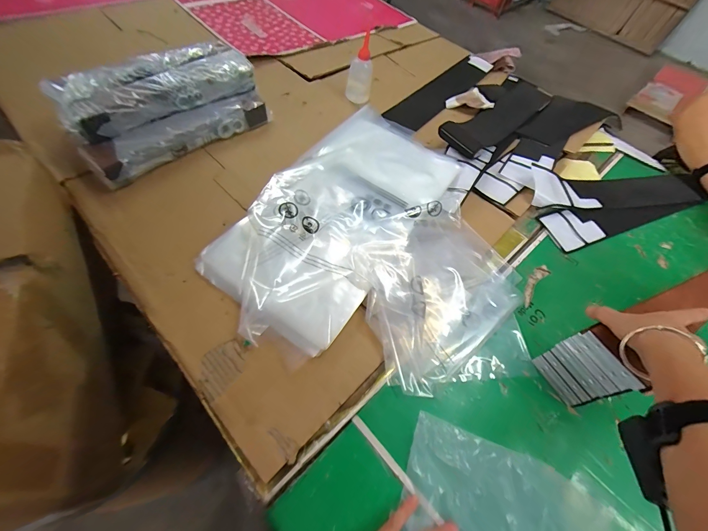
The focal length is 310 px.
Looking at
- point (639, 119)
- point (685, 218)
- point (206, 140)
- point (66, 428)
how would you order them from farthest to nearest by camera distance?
point (639, 119) > point (685, 218) > point (206, 140) > point (66, 428)

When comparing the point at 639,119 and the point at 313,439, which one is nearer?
the point at 313,439

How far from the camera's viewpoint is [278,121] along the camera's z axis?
70.5 centimetres

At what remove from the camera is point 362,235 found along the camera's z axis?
0.543 m

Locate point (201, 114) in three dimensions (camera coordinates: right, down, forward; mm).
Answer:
(-322, -319, 656)

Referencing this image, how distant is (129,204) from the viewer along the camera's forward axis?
1.795ft

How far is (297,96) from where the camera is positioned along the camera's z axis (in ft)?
2.502

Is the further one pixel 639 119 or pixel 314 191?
pixel 639 119

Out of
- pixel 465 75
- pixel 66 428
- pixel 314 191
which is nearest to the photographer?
pixel 66 428

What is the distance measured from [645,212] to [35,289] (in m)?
1.115

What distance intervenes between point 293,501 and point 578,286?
1.948ft

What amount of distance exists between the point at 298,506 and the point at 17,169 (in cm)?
63.9

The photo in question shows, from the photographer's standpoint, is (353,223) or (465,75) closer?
(353,223)

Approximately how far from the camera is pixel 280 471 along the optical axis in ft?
1.256

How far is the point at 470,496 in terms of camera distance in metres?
0.393

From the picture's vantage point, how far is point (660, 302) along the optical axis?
0.438 metres

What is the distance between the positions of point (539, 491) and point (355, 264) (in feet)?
1.304

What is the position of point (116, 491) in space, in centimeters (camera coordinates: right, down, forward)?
(-37.2, 35.3, 48.5)

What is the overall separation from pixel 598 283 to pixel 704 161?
492mm

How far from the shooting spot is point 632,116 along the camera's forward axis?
5.912ft

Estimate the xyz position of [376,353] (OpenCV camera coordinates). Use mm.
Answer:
(35, 136, 479)

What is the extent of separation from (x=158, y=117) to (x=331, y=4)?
79.5 cm

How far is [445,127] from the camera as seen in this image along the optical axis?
66.8cm
